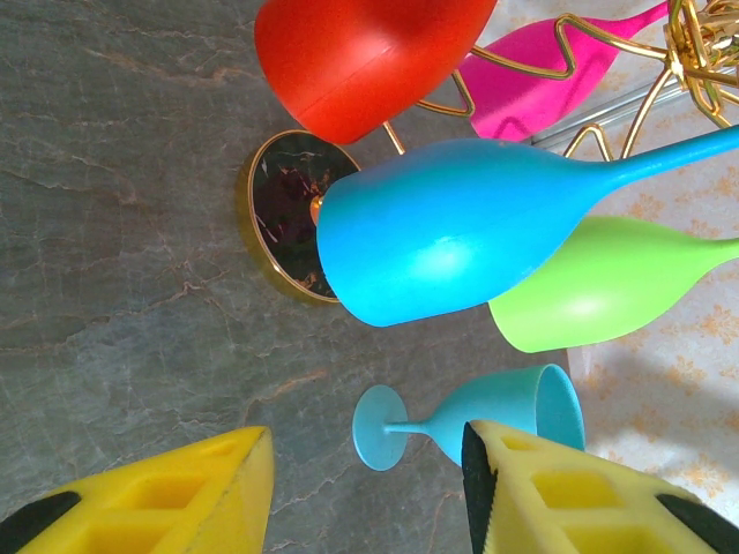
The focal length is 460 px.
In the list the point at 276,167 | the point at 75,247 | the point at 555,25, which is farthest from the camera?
the point at 276,167

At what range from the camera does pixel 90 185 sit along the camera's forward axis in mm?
280

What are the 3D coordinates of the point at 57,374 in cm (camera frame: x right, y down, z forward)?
(-16.7, 5.3, 24.6)

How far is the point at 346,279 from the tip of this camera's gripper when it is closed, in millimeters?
121

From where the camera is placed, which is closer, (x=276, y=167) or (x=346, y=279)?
(x=346, y=279)

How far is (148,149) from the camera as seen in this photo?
0.31 m

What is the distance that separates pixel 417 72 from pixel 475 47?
0.288ft

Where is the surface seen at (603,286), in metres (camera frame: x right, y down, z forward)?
(0.131, 0.005, 0.246)

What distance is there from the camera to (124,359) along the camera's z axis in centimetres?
27.2

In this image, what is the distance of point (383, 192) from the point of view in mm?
196

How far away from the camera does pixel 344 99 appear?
206mm

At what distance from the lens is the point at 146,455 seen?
269 millimetres

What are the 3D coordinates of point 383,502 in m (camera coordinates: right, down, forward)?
(0.018, 0.198, 0.399)

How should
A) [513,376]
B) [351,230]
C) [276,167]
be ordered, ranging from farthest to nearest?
[276,167], [513,376], [351,230]

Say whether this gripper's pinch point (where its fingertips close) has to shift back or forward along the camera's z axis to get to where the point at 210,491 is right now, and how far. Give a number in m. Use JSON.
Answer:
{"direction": "back", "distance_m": 0.027}

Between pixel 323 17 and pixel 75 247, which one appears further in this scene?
pixel 75 247

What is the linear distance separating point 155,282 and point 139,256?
0.062ft

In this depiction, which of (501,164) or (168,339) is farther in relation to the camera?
(168,339)

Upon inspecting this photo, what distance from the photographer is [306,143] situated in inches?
15.70

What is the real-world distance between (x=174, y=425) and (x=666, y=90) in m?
0.91

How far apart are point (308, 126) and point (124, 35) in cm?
19.9

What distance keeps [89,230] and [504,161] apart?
24.2cm

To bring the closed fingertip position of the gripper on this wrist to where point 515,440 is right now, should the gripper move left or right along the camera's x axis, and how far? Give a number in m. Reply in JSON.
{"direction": "right", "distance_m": 0.026}

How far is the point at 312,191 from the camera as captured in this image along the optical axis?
391 millimetres

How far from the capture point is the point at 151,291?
0.29 meters

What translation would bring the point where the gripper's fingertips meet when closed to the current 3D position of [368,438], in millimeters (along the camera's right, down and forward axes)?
(3, 107, 308)

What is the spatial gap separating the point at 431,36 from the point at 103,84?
9.20 inches
